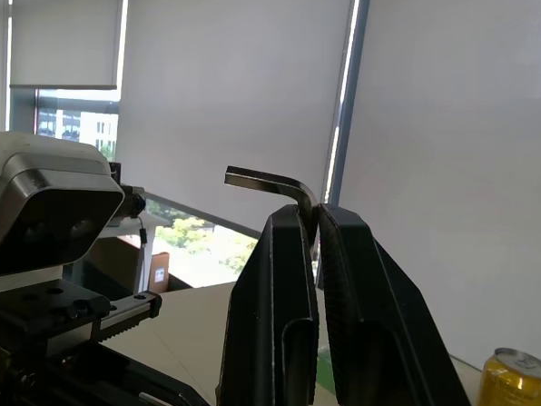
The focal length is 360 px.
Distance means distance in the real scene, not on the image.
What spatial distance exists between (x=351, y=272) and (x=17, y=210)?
0.096 meters

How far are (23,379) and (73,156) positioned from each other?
0.233 feet

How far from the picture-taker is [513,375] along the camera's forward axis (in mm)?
403

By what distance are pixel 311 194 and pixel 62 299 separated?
101 mm

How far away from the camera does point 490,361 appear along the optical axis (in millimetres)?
430

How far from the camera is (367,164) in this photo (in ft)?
2.637

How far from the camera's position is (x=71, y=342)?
125mm

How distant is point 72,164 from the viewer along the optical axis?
116 mm

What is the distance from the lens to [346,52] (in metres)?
0.813

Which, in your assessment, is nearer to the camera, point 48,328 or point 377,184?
point 48,328

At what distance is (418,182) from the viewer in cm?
73.1

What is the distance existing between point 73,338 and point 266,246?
9.6 centimetres

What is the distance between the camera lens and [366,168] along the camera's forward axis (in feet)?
2.644

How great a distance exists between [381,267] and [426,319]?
1.2 centimetres

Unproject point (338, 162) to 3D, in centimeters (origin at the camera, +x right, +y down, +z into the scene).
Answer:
(15.7, -9.6, 84.7)

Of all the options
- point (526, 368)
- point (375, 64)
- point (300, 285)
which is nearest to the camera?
point (300, 285)

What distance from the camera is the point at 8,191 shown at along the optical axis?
10.1 centimetres

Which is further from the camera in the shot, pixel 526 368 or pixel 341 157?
pixel 341 157

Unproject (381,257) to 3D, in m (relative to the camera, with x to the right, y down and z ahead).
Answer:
(0.022, 0.011, 0.073)

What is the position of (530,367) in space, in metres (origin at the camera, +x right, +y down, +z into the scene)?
(0.291, 0.184, 0.410)

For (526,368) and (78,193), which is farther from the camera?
(526,368)

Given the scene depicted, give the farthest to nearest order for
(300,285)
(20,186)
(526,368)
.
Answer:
(526,368), (20,186), (300,285)

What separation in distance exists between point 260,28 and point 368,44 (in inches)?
12.22
